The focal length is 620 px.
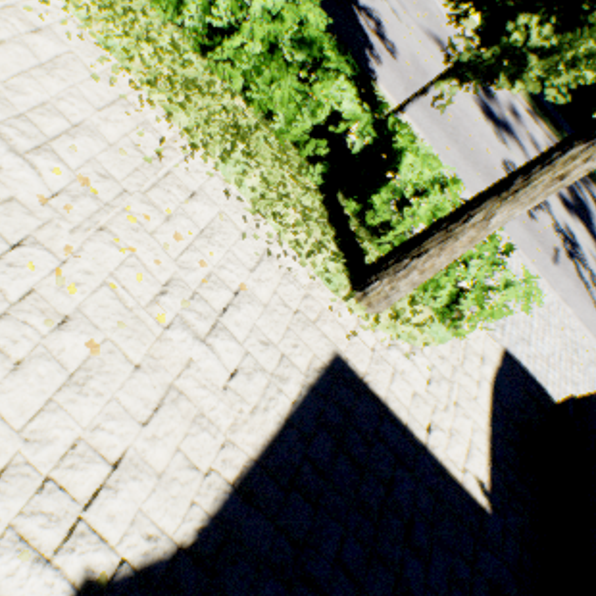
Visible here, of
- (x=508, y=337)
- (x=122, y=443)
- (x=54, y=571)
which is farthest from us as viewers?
(x=508, y=337)

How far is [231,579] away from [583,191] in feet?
61.6

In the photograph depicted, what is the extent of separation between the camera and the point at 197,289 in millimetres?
6431

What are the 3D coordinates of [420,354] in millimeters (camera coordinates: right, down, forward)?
(1661, 771, 8975)

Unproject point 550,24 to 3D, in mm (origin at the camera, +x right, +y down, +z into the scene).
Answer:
(3876, -4293, 9838)

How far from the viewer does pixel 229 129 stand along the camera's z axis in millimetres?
8117

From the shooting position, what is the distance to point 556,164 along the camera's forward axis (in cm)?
699

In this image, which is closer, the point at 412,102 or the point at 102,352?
the point at 102,352

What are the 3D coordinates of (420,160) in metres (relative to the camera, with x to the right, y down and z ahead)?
(1.74, -2.03, 9.15)

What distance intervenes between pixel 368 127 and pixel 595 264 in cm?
1110

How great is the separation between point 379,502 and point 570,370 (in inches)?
272

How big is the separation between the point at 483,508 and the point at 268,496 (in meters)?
3.68

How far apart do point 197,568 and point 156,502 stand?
2.00 feet

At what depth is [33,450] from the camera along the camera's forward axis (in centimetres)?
449

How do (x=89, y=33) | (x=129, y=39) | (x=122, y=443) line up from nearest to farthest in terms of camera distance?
1. (x=122, y=443)
2. (x=89, y=33)
3. (x=129, y=39)

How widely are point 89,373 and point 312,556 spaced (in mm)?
2733

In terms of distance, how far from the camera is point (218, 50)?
8.19m

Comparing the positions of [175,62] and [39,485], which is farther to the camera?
[175,62]

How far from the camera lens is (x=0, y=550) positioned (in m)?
4.05

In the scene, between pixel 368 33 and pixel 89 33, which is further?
pixel 368 33

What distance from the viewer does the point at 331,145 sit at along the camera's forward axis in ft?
31.3

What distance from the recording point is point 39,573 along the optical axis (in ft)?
13.7

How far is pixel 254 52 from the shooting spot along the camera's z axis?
832 cm
